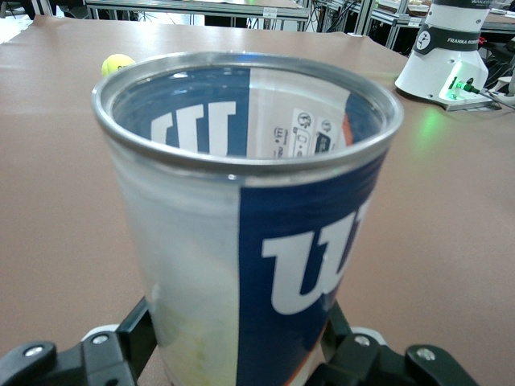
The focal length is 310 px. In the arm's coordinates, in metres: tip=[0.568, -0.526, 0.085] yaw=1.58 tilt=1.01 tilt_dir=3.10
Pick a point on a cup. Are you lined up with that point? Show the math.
Cup: pixel (233, 293)
Where the gripper would land, going straight down: (236, 382)
Gap right in the picture ≈ -0.002 m
Gap up in the picture ≈ -0.040 m (measured parallel to the ground, though from here the point appears above the landing spot)
Picture right, in the arm's axes = (cos(yaw), sin(yaw)) = (cos(1.58), sin(1.58)) = (-0.009, 1.000)
Picture up, in the arm's axes = (-sin(yaw), cos(yaw)) = (-1.000, -0.009)
Move = gap right × picture right + gap up × picture up = -0.002 × (-0.009, 1.000) + (-0.040) × (-1.000, -0.009) = (0.040, -0.002) m
Target = tip + move = (0.568, -0.526) + (0.040, -0.002) = (0.608, -0.528) m
Length of the move = √(0.040² + (-0.002)²) = 0.040 m
Lined up (within 0.02 m)? 0.040 ≥ 0.02, so no
